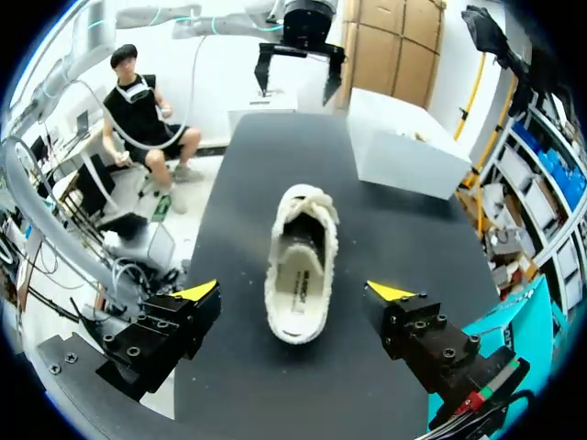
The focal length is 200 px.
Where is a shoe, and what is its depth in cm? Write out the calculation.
Pixel: (304, 242)
Opposite edges: (269, 260), (333, 268)
Span in the image = sqrt((333 - 269)^2 + (268 - 260)^2) = 64 px
Actual span ≈ 7.6 cm
Depth = focal length * actual span / span in the image = 200 * 7.6 / 64 = 23.8 cm
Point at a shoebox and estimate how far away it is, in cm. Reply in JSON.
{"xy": [404, 150], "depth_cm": 35.3}
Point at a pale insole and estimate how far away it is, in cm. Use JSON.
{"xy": [300, 280], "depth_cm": 26.1}
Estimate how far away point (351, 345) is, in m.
0.222
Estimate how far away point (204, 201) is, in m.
1.381
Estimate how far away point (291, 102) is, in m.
1.149
